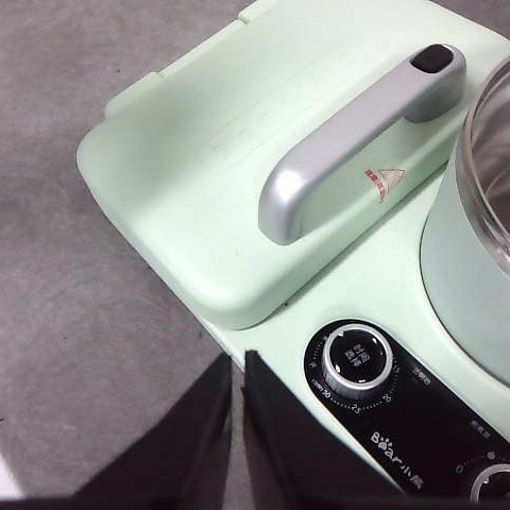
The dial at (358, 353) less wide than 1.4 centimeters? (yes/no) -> No.
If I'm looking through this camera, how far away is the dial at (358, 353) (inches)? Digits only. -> 9.1
